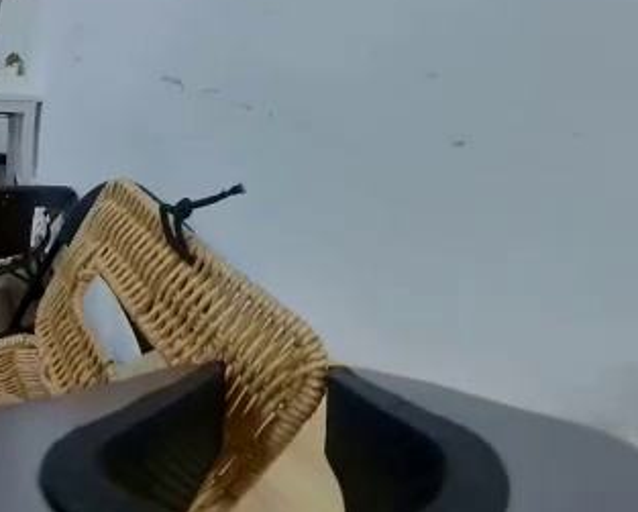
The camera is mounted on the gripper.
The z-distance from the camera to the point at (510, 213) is 25.3 centimetres.
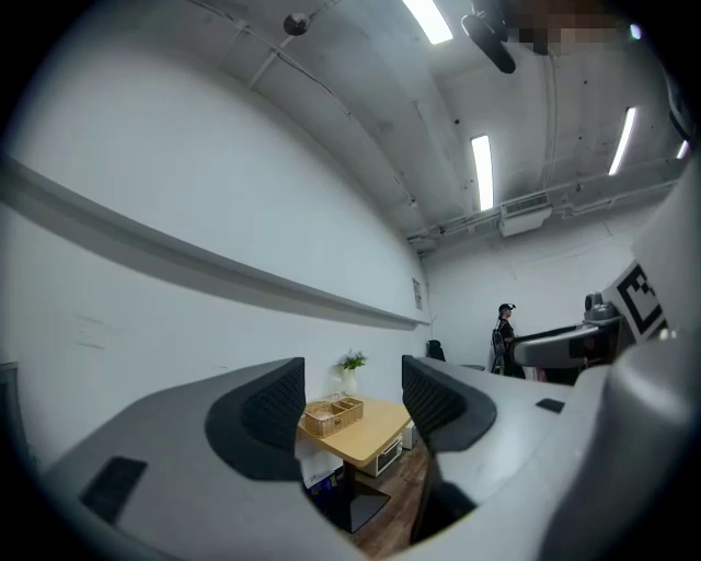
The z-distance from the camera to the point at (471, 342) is 261.4 centimetres.
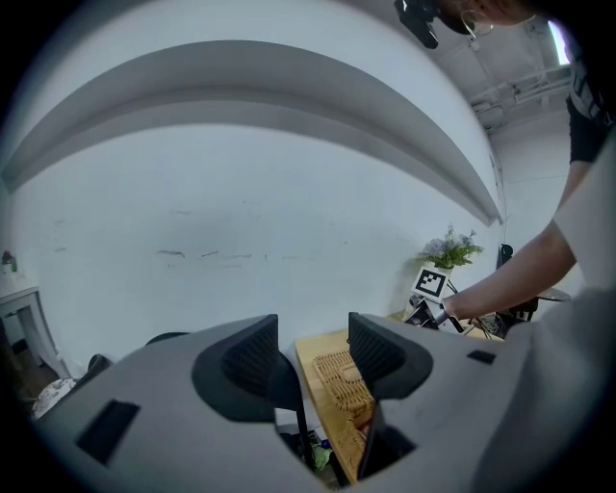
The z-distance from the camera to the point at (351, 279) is 42.5 centimetres.
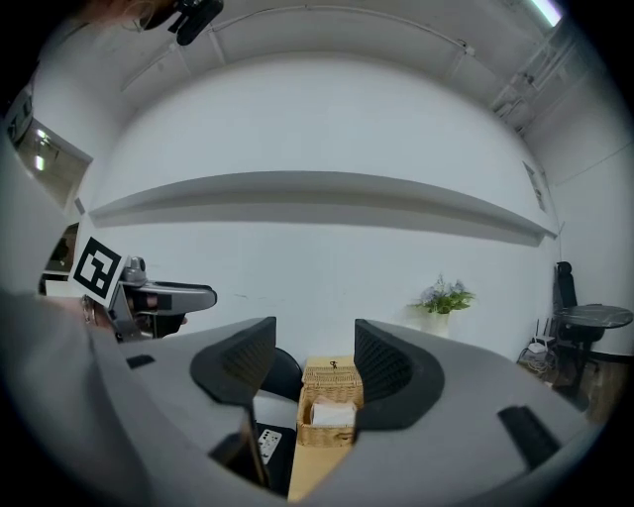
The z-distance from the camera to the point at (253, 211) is 68.1 centimetres.
